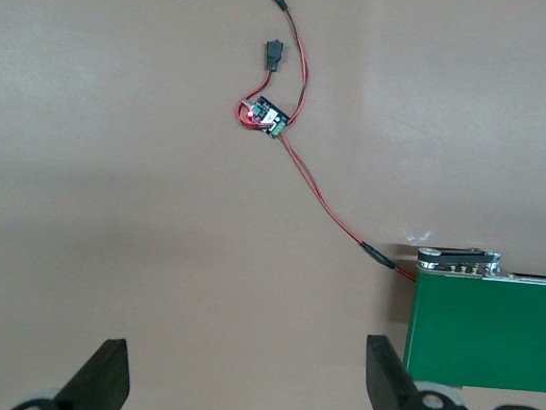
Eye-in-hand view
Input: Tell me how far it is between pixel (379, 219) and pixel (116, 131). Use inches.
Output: I'd say 15.0 in.
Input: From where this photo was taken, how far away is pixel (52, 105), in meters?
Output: Estimated at 0.531 m.
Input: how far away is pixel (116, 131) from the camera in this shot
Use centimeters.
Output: Approximately 53.9 cm.
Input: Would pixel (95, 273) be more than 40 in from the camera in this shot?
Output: No.
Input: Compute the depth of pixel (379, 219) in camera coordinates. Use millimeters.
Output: Close to 568 mm.
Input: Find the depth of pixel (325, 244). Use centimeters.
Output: It's 57.2 cm away.
